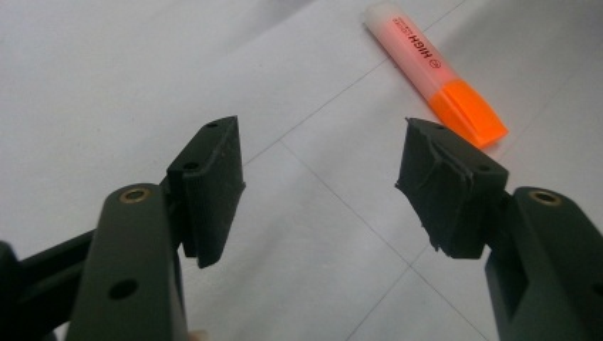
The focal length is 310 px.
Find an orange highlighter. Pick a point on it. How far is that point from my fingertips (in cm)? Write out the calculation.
Where the fingertips would meet: pixel (315, 157), depth ≈ 10.8 cm
Orange highlighter: pixel (465, 114), depth ≈ 16.9 cm
Forward = object depth - fingertip depth = 16.9 - 10.8 = 6.1 cm
Right of the fingertips ≈ 8.6 cm
Down from the fingertips ≈ -2.6 cm
Total distance = √(forward² + right² + down²) = √(6.1² + 8.6² + (-2.6)²) = 10.9 cm
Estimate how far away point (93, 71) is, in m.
0.186
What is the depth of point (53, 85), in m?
0.179
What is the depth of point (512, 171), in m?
0.169
